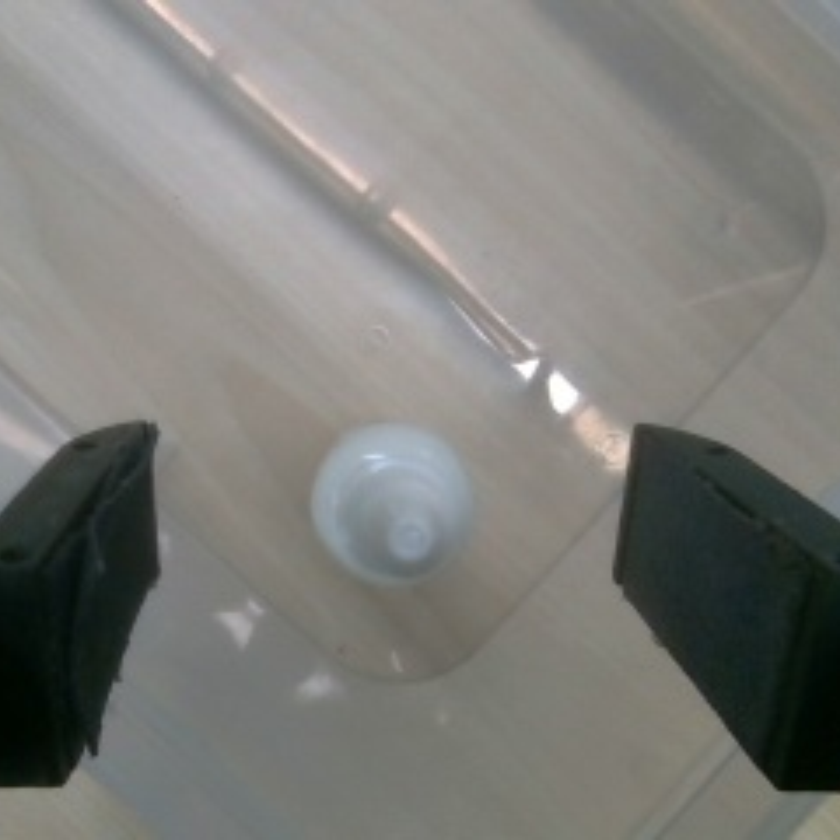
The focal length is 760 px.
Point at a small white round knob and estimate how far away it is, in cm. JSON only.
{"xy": [393, 498], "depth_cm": 19.6}
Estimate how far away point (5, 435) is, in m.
0.197
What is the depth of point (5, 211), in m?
0.196
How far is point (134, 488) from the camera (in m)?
0.091
